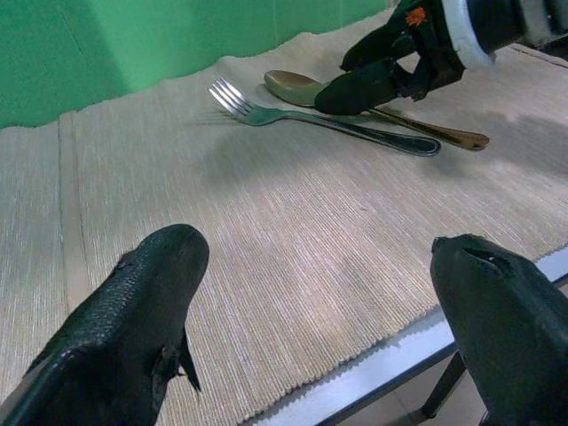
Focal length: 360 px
The distance from the camera to pixel x=98, y=239 is twenty-two centimetres.
The vector from pixel x=289, y=298 to pixel x=224, y=324 has a length of three centimetres.
The distance from the camera to pixel x=359, y=147 comes out to twenty-five centimetres.
The camera sees pixel x=224, y=324 at a depth of seventeen centimetres.
The direct distance between pixel x=173, y=242 and pixel x=159, y=85 works out to thirty centimetres.
Pixel x=285, y=172 is at a depth of twenty-four centimetres.
Relative to pixel x=173, y=242, pixel x=289, y=298 is further back by nine centimetres.
From the viewpoint of this photo, pixel x=159, y=85 is thirty-five centimetres away.
